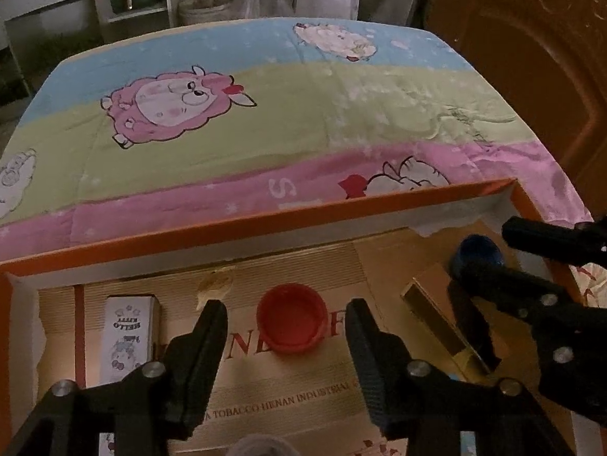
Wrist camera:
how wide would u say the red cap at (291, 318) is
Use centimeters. 3 cm
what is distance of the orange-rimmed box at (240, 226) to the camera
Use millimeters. 137 mm
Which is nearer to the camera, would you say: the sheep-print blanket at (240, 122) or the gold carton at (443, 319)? the gold carton
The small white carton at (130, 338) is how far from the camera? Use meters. 0.12 m
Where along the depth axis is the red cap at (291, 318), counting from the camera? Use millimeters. 136 mm
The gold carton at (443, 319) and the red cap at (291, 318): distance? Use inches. 3 in
